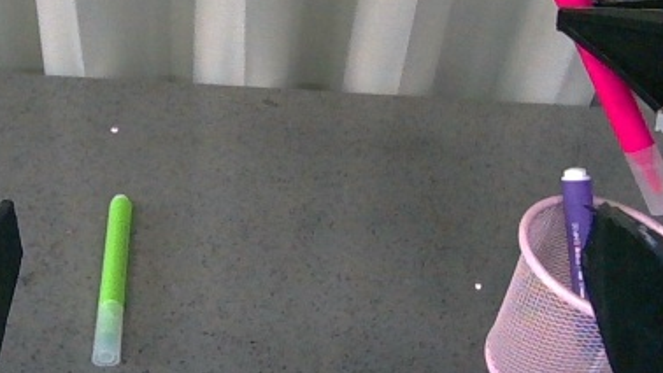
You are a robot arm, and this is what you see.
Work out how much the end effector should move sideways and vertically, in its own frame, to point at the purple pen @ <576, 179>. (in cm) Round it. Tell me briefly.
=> Move 18 cm right and 16 cm down.
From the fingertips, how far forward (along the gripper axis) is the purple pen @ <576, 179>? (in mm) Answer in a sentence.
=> The axial distance from the jaws to the purple pen @ <576, 179> is 222 mm.
